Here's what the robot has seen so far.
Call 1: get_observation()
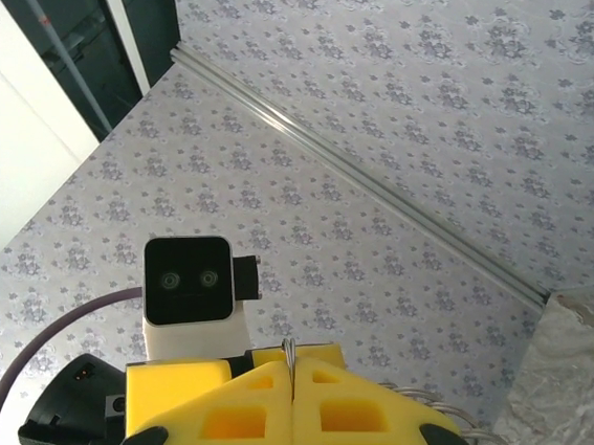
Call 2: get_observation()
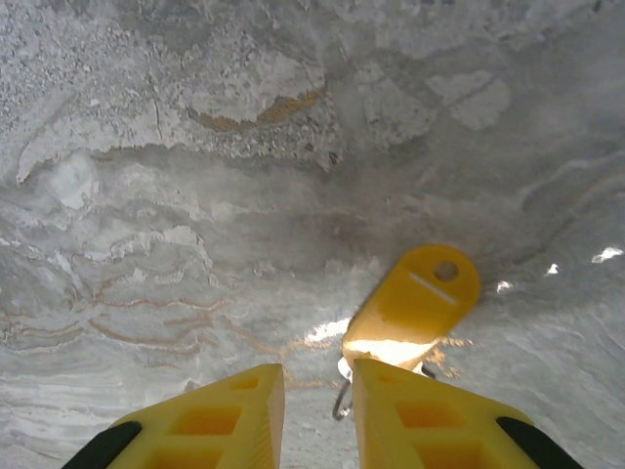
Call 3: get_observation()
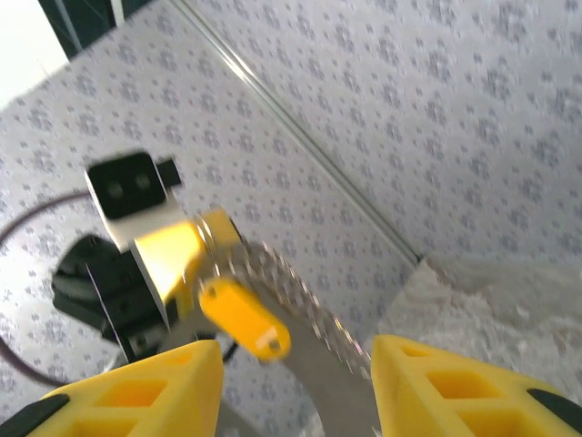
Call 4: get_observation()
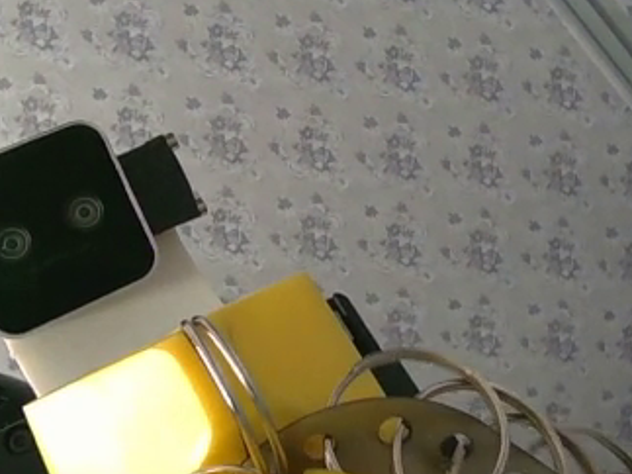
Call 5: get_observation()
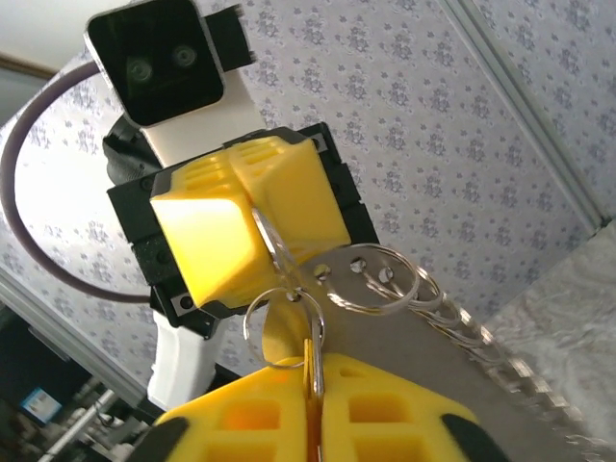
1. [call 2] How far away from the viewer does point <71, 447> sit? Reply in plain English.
Seen from the camera, point <71, 447> lies at a depth of 0.2 m.
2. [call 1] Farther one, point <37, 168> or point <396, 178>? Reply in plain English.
Of point <37, 168> and point <396, 178>, the one sitting further away is point <37, 168>.
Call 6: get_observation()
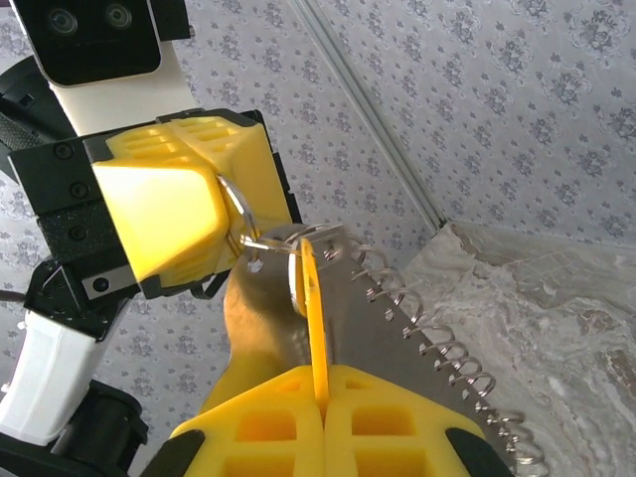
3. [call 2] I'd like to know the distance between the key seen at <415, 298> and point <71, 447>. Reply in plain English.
The vector from the key seen at <415, 298> to point <71, 447> has a length of 0.2 m.
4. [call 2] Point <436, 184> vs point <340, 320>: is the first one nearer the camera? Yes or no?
yes
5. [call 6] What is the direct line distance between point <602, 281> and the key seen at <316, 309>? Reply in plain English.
distance from point <602, 281> to the key seen at <316, 309> is roughly 0.7 m
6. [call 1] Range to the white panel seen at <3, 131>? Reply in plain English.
The white panel seen at <3, 131> is at a depth of 2.1 m.
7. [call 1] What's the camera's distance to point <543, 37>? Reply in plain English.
Point <543, 37> is at a depth of 0.5 m.
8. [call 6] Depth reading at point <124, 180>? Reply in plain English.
The camera sees point <124, 180> at a depth of 0.1 m.
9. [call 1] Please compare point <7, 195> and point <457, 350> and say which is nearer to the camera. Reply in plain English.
In the comparison between point <7, 195> and point <457, 350>, the closer to the camera is point <457, 350>.
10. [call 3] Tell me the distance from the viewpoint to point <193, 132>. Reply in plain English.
The camera sees point <193, 132> at a depth of 0.8 m.
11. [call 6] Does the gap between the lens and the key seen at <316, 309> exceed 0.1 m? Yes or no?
no
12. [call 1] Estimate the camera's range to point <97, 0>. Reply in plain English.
The distance between the lens and point <97, 0> is 2.3 m.
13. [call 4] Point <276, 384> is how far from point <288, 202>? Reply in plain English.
As the crow flies, point <288, 202> to point <276, 384> is 0.6 m.
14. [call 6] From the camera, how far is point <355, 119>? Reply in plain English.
The camera sees point <355, 119> at a depth of 0.9 m.
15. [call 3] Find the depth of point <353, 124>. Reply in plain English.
Point <353, 124> sits 0.8 m from the camera.
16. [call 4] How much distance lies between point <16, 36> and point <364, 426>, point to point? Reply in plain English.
The distance from point <16, 36> to point <364, 426> is 0.7 m.
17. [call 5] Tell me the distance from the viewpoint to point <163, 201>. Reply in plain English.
In camera coordinates, point <163, 201> has a depth of 0.1 m.
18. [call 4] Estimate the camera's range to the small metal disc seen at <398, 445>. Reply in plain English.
The depth of the small metal disc seen at <398, 445> is 0.1 m.
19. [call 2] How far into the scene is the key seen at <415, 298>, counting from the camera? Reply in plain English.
The estimated depth of the key seen at <415, 298> from the camera is 0.1 m.
